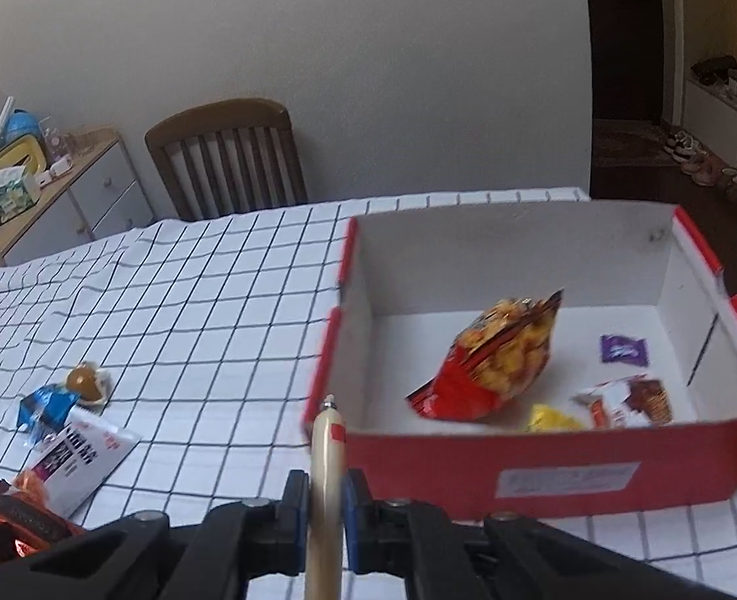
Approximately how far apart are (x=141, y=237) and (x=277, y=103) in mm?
570

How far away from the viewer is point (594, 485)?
0.238 metres

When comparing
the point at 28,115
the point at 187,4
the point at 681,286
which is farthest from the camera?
the point at 28,115

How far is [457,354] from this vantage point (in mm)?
323

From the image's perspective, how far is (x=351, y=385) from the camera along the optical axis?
1.064 feet

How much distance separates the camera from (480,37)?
1.052 m

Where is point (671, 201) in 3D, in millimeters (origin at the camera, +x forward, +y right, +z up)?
(1920, 1391, 493)

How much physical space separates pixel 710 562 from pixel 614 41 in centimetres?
290.7

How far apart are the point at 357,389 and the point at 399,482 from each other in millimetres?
101

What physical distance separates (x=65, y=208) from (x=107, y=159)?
244 mm

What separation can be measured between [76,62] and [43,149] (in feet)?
0.857

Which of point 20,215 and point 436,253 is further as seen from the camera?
point 20,215

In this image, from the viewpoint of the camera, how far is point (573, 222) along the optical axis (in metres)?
0.367

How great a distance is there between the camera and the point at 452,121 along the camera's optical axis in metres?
1.196

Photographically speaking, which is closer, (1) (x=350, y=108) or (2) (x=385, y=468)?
(2) (x=385, y=468)

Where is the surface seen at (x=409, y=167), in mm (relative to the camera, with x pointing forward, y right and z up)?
(1283, 111, 354)

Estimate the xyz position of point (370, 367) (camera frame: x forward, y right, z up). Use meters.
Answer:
(0.399, 0.002, -0.055)

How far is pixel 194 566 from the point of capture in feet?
0.208

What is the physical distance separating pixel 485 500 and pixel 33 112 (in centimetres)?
152.5

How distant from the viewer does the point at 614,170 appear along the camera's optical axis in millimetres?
2188

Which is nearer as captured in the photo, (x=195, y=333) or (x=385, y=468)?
(x=385, y=468)

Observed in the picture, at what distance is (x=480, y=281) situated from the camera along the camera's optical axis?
0.411 meters

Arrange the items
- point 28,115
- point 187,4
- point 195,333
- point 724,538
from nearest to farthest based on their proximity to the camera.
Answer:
point 724,538 → point 195,333 → point 187,4 → point 28,115
